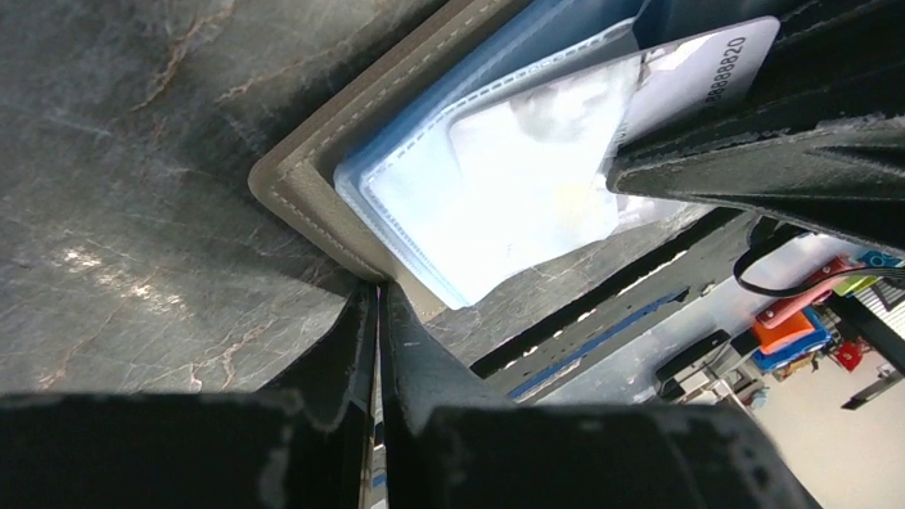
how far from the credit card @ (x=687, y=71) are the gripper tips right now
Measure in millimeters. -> 88 mm
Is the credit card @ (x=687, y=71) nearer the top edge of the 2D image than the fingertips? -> yes
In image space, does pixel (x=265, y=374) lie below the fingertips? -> yes
